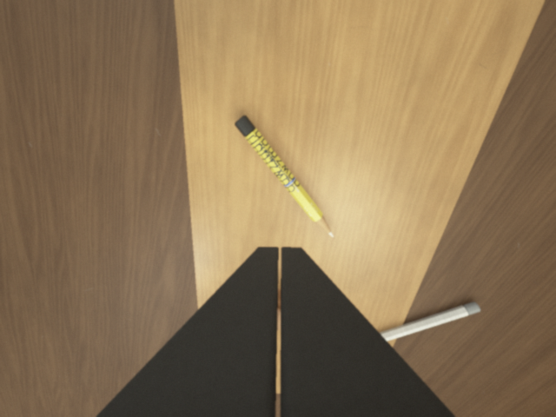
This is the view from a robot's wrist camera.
**which of the pencil @ [281, 171] and the spot at [420, 272] does the camera see from farther away**
the spot at [420, 272]

**Tell me the depth offset from the spot at [501, 20] to the spot at [526, 248]. Measure in mm.**
68 millimeters

**Can you tell how far the spot at [340, 55] is from the camera (mm)?**
156 millimeters

**Estimate the real-world distance between the pencil @ [281, 171] and the spot at [25, 54]. Measure in mm.**
181 millimeters

**What's the distance to the spot at [102, 88] from the camera position (mm)?**
168 millimeters

**Does the spot at [25, 54] sit beyond the 70 millimeters mark from the camera?**
yes

